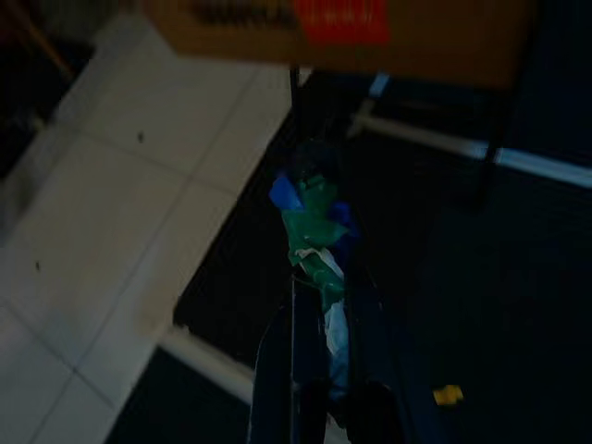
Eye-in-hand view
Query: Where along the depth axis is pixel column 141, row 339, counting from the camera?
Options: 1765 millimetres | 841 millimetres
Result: 841 millimetres
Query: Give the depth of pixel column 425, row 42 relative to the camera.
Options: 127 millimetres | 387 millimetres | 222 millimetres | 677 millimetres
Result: 387 millimetres
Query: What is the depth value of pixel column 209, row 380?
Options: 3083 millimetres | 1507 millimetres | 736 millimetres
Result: 736 millimetres
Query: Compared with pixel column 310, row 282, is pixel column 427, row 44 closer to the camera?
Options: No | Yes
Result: No
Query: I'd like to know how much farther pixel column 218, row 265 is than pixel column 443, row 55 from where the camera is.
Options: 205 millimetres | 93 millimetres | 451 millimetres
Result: 451 millimetres
